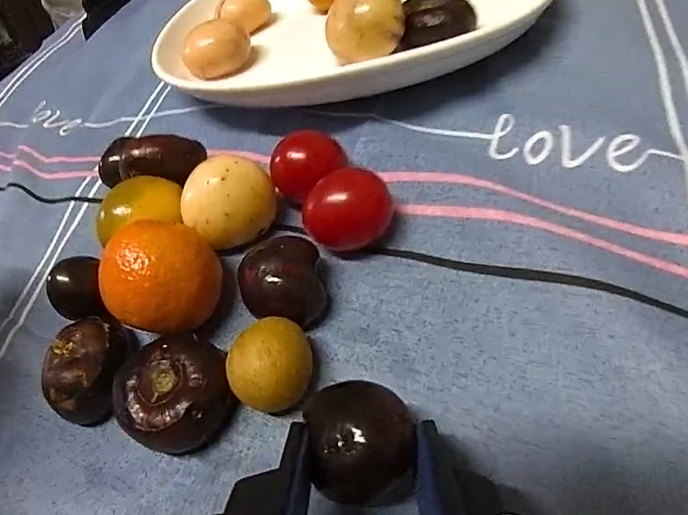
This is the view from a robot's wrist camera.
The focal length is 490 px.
width of the yellow-green fruit at (269, 359) in scene: 26 mm
